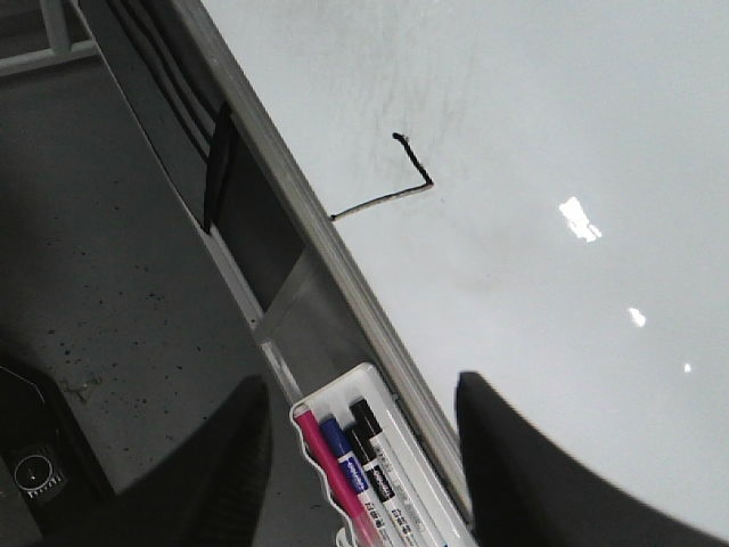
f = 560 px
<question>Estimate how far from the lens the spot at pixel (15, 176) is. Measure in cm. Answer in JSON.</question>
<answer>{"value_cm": 115.4}</answer>
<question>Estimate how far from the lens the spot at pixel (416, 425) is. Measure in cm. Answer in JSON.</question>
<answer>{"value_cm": 34.1}</answer>
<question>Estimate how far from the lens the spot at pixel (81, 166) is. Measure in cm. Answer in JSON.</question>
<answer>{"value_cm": 120.5}</answer>
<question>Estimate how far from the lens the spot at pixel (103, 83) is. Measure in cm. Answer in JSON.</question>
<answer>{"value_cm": 128.3}</answer>
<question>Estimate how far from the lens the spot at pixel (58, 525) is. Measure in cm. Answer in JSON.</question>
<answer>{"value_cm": 82.3}</answer>
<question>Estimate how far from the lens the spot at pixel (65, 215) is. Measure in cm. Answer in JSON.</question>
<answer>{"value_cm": 115.9}</answer>
